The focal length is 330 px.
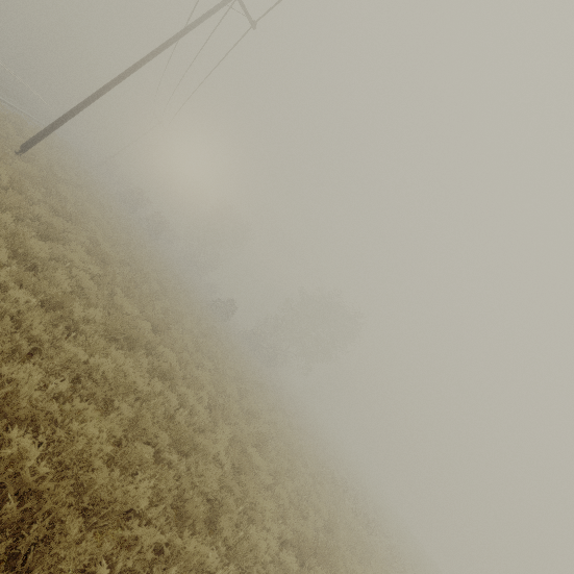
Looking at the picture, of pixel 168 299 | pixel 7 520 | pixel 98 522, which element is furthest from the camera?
pixel 168 299

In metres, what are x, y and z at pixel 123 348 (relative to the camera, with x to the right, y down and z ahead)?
(-4.18, 1.57, 8.23)

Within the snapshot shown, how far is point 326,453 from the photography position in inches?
1101

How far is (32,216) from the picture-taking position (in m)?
9.81

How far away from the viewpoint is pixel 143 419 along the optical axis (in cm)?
585

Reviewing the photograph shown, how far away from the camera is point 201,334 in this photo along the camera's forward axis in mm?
20210

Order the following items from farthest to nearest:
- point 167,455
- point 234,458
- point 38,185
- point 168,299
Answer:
point 168,299, point 38,185, point 234,458, point 167,455

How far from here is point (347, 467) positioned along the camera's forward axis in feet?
107

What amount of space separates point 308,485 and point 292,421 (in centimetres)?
1015

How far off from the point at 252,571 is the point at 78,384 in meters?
4.57

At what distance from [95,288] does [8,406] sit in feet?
19.0

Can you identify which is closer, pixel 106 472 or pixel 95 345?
pixel 106 472

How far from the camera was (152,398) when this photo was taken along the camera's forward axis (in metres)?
7.22

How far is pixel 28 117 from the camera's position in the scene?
26.7 meters

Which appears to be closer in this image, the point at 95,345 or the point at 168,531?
the point at 168,531

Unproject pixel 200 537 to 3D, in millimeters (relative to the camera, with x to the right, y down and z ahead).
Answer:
(-1315, 3768, 4893)

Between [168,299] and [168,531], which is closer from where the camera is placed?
[168,531]
